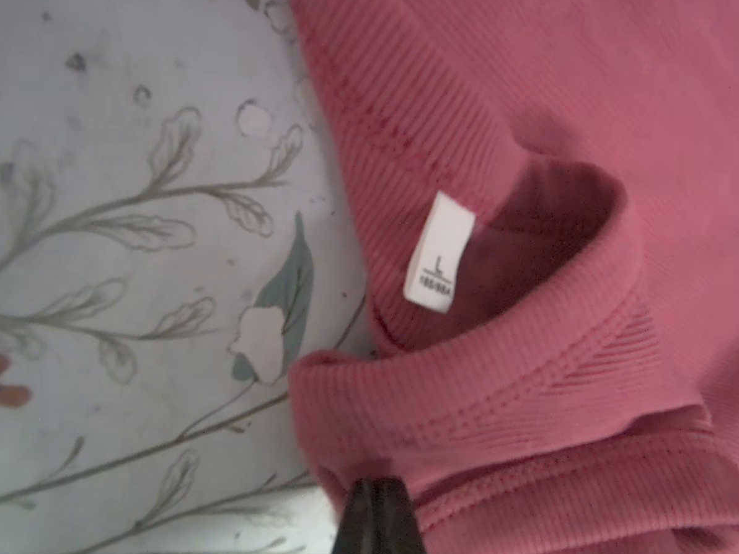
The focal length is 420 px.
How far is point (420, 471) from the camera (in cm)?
8.8
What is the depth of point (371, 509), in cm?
8.1
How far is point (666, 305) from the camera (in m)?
0.128
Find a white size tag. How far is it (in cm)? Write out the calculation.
Position in the image: (439, 251)
Edges: (423, 307), (454, 199)
Size in the image = sqrt((454 - 423)**2 + (307 - 199)**2) = 112 px
Actual size ~ 2.3 cm
Distance = focal length * actual size / size in the image = 420 * 2.3 / 112 = 8.6 cm
